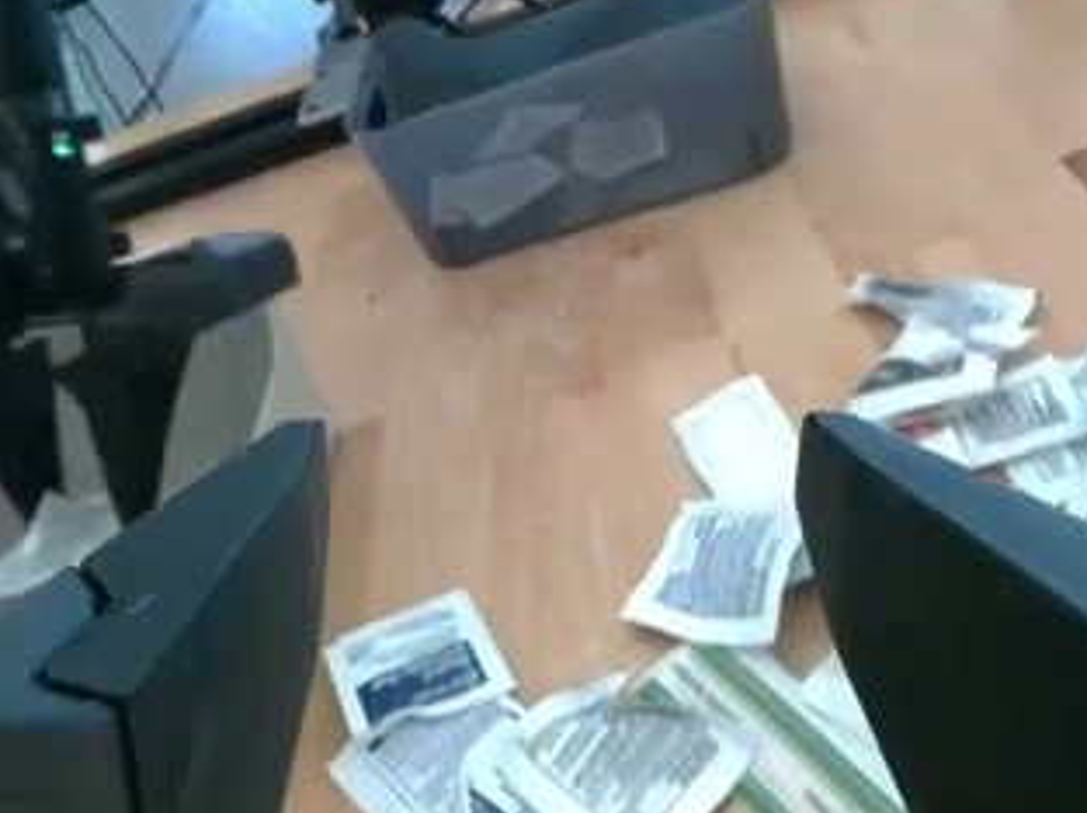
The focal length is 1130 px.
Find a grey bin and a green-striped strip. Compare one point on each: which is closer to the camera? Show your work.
Grey bin: at (546, 126), depth ≈ 48.7 cm
Green-striped strip: at (769, 703), depth ≈ 28.3 cm
Compare the depths: 28.3 < 48.7
Closer: green-striped strip
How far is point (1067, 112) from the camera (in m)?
0.446
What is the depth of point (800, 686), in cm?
28.3
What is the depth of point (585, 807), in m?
0.274
